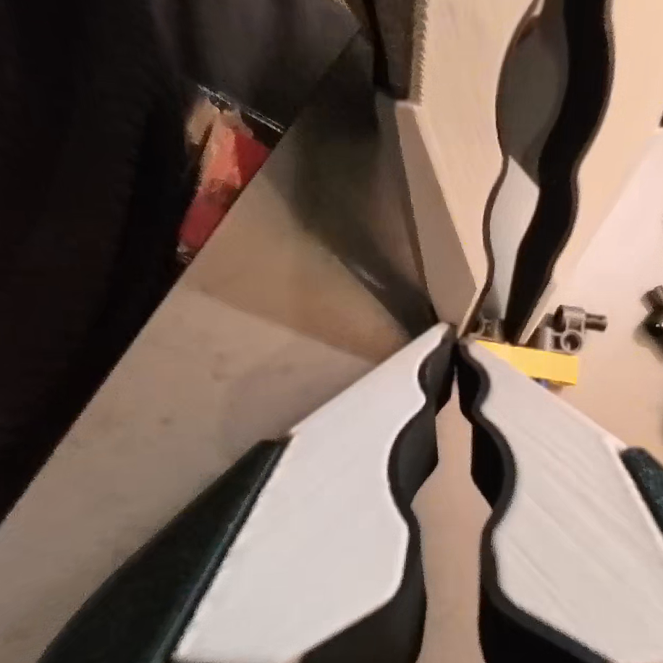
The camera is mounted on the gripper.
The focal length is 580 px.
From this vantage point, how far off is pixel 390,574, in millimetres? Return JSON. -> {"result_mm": 71}
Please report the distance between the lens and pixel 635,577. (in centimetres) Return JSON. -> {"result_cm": 6.4}
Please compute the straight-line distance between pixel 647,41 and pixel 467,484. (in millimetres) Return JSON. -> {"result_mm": 116}
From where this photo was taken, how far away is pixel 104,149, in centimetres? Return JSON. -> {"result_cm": 19.9}
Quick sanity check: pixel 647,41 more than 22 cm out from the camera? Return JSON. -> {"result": false}
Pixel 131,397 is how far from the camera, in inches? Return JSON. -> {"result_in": 5.9}
